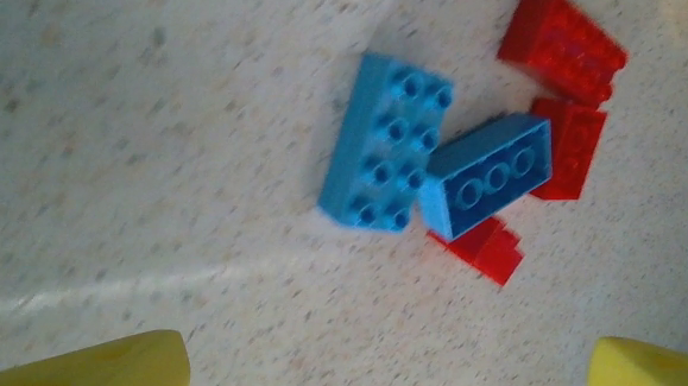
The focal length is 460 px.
Query: If the gripper must move away from the darker blue brick seen at (487,176), should it shift left or right in this view? Format: JSON
Result: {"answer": "left"}
Query: Would a gripper entering from the right border of the photo reach the darker blue brick seen at (487,176) sooner than one entering from the left border? Format: JSON
Result: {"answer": "yes"}
